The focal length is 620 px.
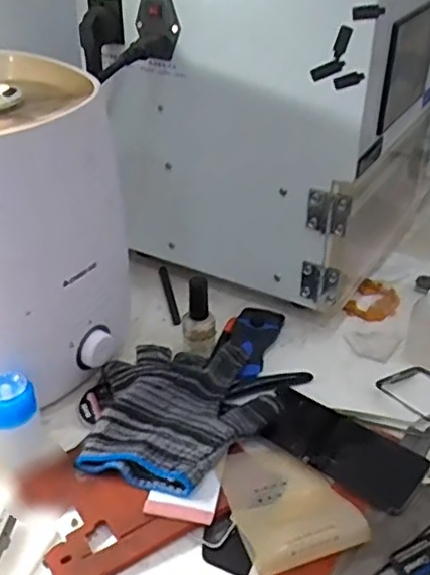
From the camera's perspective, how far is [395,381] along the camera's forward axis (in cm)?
56.4

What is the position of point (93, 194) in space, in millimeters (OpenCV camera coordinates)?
(-96, -74, 489)

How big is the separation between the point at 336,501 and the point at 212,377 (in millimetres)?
146

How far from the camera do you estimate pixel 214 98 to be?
0.577m

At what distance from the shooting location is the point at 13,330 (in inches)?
18.84

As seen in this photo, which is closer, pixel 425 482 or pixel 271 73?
pixel 425 482

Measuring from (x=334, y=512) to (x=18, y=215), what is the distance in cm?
30.3

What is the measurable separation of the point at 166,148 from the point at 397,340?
29.6 cm

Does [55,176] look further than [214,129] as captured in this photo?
No

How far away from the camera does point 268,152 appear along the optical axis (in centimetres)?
57.5

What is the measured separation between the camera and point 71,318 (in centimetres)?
50.7

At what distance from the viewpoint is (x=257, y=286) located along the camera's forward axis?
2.169 feet

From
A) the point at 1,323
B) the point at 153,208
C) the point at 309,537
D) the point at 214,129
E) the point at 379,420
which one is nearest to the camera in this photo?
the point at 309,537

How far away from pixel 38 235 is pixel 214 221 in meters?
0.239

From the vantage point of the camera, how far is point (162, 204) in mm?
673

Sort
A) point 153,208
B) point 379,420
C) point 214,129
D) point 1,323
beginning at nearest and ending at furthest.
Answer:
point 1,323
point 379,420
point 214,129
point 153,208

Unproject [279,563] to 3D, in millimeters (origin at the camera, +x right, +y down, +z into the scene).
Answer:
(42, 179, 410)

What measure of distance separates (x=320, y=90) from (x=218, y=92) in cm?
10.0

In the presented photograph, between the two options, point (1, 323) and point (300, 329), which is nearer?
point (1, 323)

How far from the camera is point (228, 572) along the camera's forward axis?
42.4 cm

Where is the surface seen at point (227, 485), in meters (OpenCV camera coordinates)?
(0.009, 0.147, 0.468)

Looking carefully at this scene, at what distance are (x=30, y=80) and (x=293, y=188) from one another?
0.249 metres

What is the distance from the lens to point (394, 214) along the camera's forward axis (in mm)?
842
